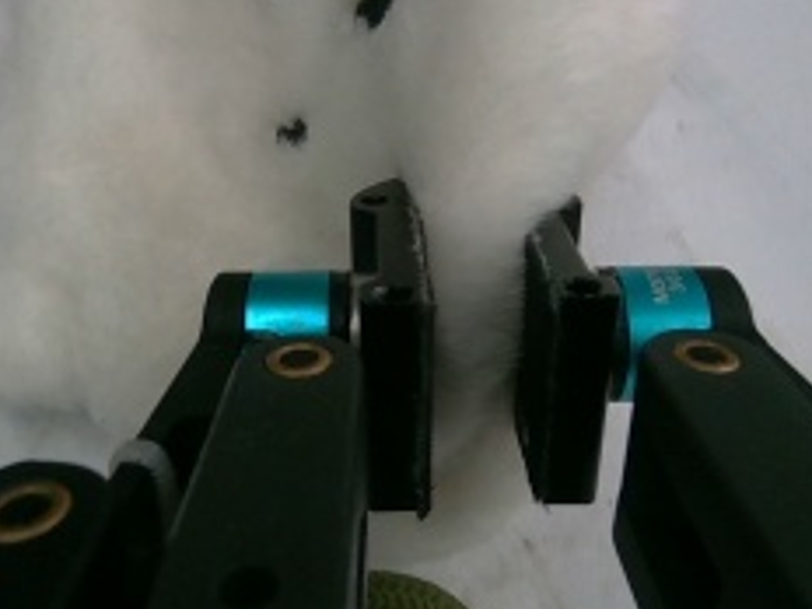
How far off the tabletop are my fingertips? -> Approx. 3.4 centimetres.
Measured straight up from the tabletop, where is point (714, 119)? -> Approx. 0.0 centimetres.
